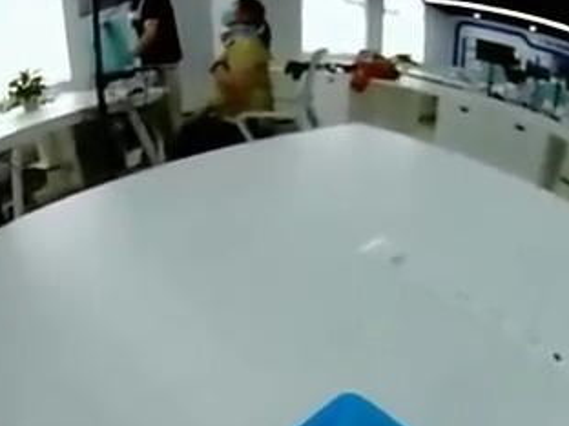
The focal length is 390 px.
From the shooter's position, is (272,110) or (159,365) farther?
(272,110)

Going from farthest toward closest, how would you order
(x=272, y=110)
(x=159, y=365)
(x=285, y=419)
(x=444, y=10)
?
(x=444, y=10) > (x=272, y=110) > (x=159, y=365) > (x=285, y=419)

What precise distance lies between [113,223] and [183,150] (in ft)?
5.501

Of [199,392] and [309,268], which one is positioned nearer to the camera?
[199,392]

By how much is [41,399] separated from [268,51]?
190.5 cm

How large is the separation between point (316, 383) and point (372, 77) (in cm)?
288.6

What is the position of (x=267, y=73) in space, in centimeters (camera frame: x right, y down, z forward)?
(-7.4, -71.1, 185.8)

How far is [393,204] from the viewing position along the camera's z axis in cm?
55.7

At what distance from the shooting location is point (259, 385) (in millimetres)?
254

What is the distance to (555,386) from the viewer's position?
249 millimetres

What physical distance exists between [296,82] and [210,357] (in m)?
3.219

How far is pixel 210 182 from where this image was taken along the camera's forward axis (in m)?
0.615

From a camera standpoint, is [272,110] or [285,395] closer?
[285,395]

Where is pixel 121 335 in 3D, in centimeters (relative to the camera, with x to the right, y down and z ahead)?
(-14.0, 10.0, 29.6)

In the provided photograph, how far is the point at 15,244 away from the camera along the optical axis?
45.2 cm

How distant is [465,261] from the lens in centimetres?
42.3

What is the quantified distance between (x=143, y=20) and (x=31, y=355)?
221.9 cm

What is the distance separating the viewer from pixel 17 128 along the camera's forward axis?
64.21 inches

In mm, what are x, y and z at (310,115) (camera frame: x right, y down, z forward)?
(148, -543, 2080)

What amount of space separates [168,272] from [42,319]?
14.0 cm

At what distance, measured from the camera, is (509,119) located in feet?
6.854

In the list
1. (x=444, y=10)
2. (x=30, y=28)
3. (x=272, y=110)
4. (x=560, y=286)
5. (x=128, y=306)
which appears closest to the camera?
(x=128, y=306)

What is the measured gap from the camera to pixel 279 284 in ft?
1.206
